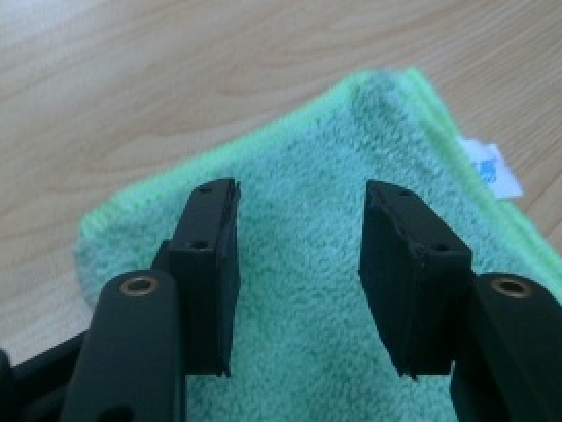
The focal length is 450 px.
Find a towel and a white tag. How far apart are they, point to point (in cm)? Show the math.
Towel: at (315, 408), depth ≈ 11.8 cm
White tag: at (482, 153), depth ≈ 16.2 cm
Difference in the image plane ≈ 9.9 cm
Depth difference = 16.2 - 11.8 = 4.4 cm
Total distance = √(difference in the image plane² + depth difference²) = √(9.9² + 4.4²) = 10.8 cm
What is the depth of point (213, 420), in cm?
11.2
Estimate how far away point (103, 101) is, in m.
0.15
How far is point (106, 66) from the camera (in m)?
0.16
